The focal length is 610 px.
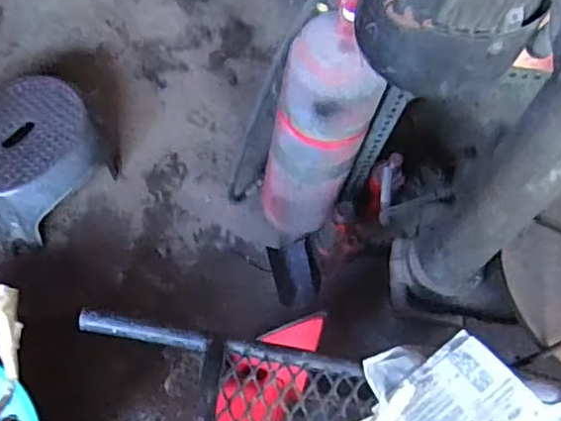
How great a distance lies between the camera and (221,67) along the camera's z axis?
181.4 centimetres

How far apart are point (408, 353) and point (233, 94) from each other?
3.602 feet

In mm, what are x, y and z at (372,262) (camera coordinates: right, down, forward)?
(204, 122, 1412)

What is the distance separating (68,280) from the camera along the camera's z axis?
1.397 meters

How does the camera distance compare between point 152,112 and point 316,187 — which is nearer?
point 316,187

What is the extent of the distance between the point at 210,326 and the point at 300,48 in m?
0.633

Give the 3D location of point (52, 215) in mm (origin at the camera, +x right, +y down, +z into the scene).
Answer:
(-562, 12, 1459)

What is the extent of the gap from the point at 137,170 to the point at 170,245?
24.7 cm

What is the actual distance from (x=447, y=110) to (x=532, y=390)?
1038 mm

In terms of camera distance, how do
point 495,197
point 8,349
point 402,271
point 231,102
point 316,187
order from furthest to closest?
point 231,102 > point 316,187 > point 402,271 > point 495,197 > point 8,349

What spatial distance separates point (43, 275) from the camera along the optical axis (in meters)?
1.390

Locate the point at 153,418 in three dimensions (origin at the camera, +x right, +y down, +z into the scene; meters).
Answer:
(-0.275, 0.450, 1.252)

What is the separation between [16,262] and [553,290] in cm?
111.5

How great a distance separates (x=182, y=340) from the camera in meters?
0.815

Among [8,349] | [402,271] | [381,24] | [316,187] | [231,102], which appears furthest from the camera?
[231,102]

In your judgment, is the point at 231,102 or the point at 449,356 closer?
the point at 449,356

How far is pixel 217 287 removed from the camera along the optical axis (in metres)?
1.402

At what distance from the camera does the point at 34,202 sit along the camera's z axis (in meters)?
1.315

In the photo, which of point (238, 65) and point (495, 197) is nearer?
point (495, 197)

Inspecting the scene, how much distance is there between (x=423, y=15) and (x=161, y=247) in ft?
3.522

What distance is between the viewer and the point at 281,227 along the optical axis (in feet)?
4.848

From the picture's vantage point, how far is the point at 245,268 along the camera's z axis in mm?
1417

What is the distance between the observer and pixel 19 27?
1.813 m
